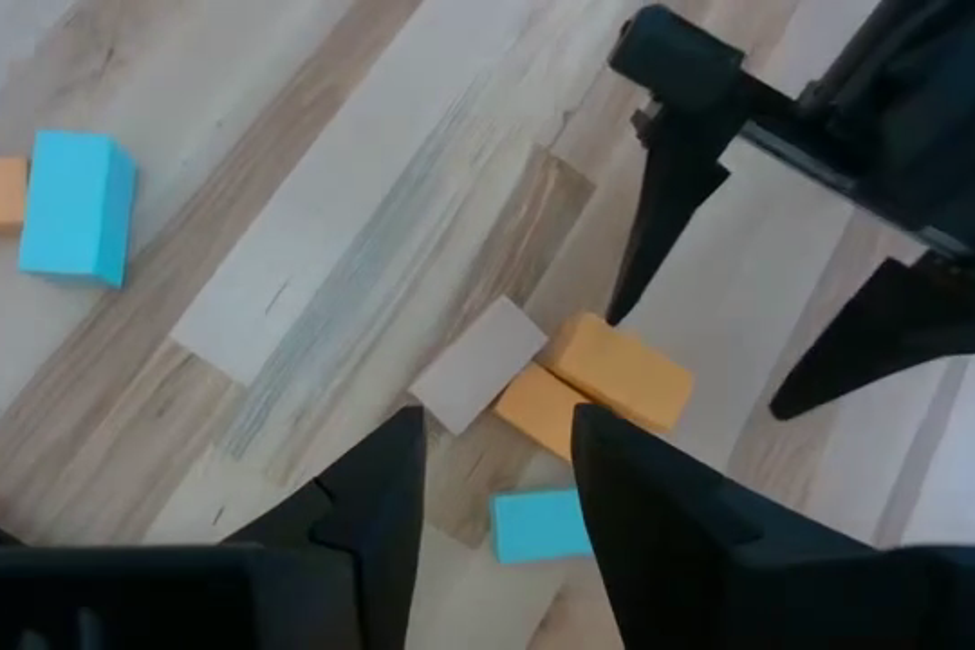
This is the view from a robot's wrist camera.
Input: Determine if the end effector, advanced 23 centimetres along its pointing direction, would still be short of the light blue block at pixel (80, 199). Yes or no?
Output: No.
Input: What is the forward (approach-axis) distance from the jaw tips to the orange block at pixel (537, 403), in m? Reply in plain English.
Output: The fingertips would draw level with the orange block at pixel (537, 403) after a forward move of 0.15 metres.
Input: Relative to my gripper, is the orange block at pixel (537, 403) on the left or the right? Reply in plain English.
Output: The orange block at pixel (537, 403) is positioned to the gripper's right.
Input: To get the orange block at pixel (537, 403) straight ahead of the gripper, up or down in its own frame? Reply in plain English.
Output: In the gripper frame, pointing straight at the orange block at pixel (537, 403) requires the gripper to move down.
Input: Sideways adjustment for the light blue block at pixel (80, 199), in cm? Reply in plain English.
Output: Centering the tool tip on the light blue block at pixel (80, 199) calls for a sideways translation of 16 centimetres left.
